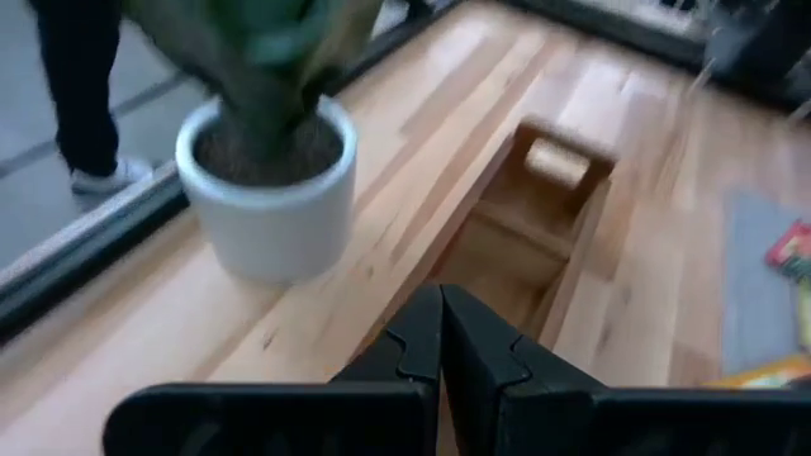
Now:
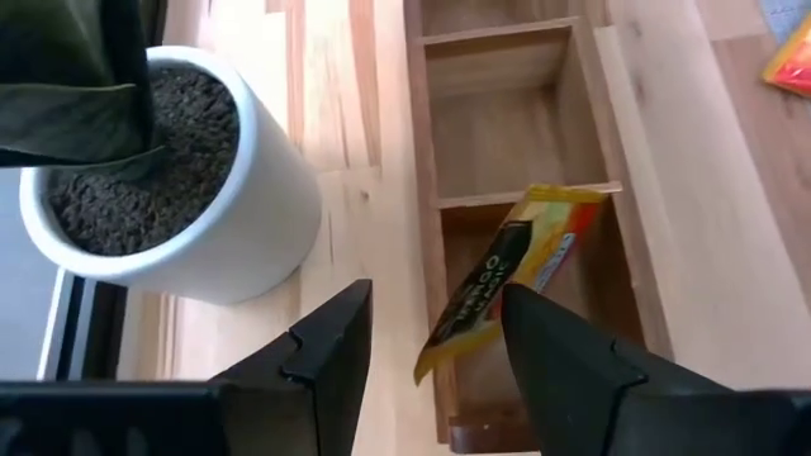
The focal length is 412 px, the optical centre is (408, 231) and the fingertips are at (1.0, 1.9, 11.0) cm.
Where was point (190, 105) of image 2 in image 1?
[317, 143]
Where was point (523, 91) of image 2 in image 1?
[521, 283]
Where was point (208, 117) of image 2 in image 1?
[320, 153]
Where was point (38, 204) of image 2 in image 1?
[192, 131]
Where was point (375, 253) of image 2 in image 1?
[347, 312]
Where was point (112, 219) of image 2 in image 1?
[224, 162]
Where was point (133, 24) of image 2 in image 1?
[330, 80]
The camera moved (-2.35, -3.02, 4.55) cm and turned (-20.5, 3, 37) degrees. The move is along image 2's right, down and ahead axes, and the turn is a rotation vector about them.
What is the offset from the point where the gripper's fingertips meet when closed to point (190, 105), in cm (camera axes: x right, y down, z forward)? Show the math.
Match in image 1: (317, 143)
Lens distortion: small
Corrected for the turn = (317, 143) rotated by (20.5, -3, -37) degrees = (193, 73)
Shift in y = 73 - 105 = -32 px
Pixels from centre = 73 - 231 = -158 px
Depth = (focal length × move down - pixels from centre × move ahead) / shift = (412 × (-3.02) - (-158) × 4.55) / (-32) = (-1244.24 - (-718.9)) / (-32) = -525.34 / (-32) = 16.4 cm
Right of the camera = (x - centre x) × depth / focal length = (190 - 408) × 16.4 / 412 = -8.7 cm
Down from the camera = (y - centre y) × depth / focal length = (105 - 231) × 16.4 / 412 = -5.0 cm
Offset = (right, down, depth) - fingertips = (-8.7, -5.0, 16.4) - (1.0, 1.9, 11.0) = (-9.7, -6.9, 5.4) cm
Between the fingers? no
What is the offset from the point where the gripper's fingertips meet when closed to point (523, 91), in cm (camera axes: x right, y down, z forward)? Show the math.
Match in image 1: (521, 283)
Lens distortion: small
Corrected for the turn = (521, 283) rotated by (20.5, -3, -37) degrees = (465, 68)
Shift in x = 465 - 523 = -58 px
Pixels from centre = 465 - 408 = 57 px
Depth = (focal length × move right - pixels from centre × move ahead) / shift = (412 × (-2.35) - 57 × 4.55) / (-58) = (-968.2 - 259.35) / (-58) = -1227.55 / (-58) = 21.2 cm
Right of the camera = (x - centre x) × depth / focal length = (523 - 408) × 21.2 / 412 = 5.9 cm
Down from the camera = (y - centre y) × depth / focal length = (91 - 231) × 21.2 / 412 = -7.2 cm
Offset = (right, down, depth) - fingertips = (5.9, -7.2, 21.2) - (1.0, 1.9, 11.0) = (4.9, -9.1, 10.2) cm
Between the fingers? no
